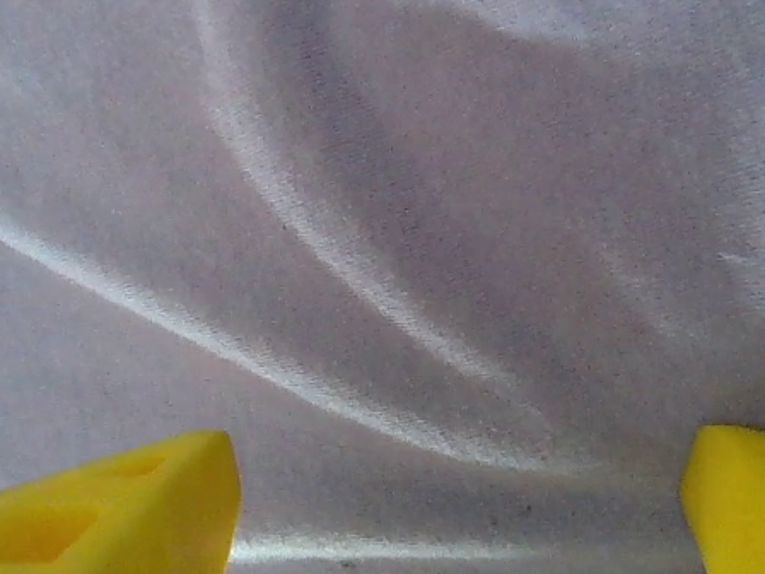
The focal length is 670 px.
For alignment with the cloth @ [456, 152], how should the TCP move across and up or down in its own frame in centimetres? Roughly is fine. Leave out the unit. Positive means left and up.
0, 4

Estimate how much forward motion is left before the fingertips draw even with the cloth. (Unit: centimetres) Roughly is fine. Leave out the unit.
2

